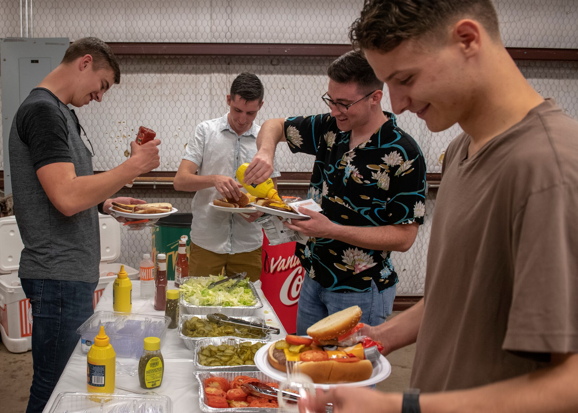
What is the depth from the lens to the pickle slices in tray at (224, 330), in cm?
190.4
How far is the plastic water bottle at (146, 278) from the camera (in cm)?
242.6
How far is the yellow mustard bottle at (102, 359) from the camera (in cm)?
145.4
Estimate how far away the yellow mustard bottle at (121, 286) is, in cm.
211.5
